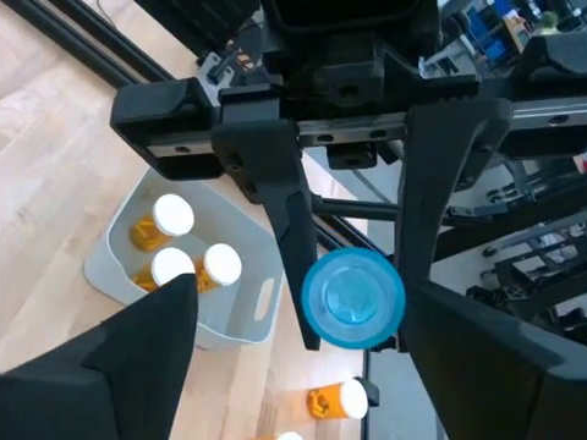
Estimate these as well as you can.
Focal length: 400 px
### I want to know how far pixel (541, 356) is from the camera. Give it in m.
0.064 metres

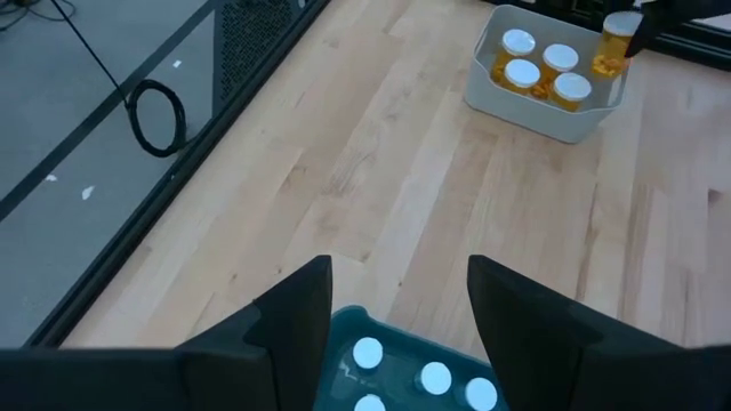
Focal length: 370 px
### I want to know how far pixel (559, 66) is from the camera. Give it in m.
0.490 metres

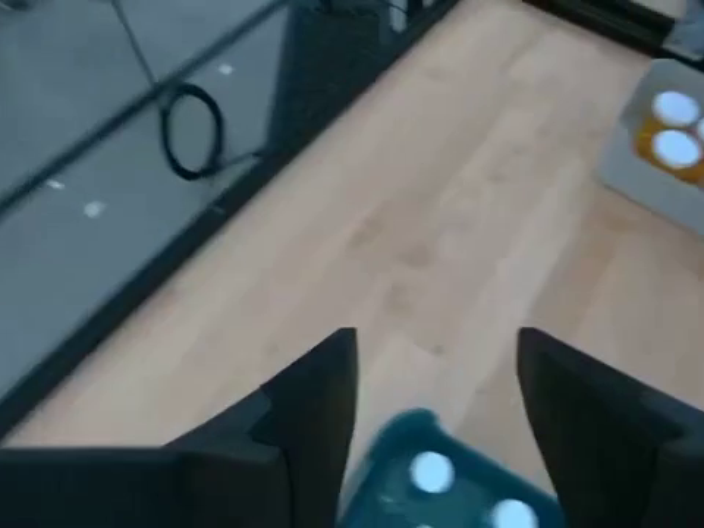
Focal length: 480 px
### I want to know how far pixel (377, 506) is from the camera. Give it in m.
0.362 metres

